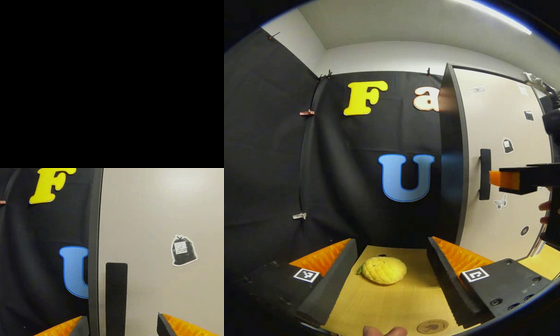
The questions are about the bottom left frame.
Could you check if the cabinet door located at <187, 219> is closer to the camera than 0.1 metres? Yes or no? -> no
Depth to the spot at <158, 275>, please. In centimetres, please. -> approx. 18.3 centimetres
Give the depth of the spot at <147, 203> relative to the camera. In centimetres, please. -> approx. 18.8 centimetres
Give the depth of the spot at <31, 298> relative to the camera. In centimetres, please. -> approx. 73.2 centimetres
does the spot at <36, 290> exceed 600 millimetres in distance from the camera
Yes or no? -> yes
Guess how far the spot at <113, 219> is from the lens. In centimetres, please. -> approx. 19.1 centimetres
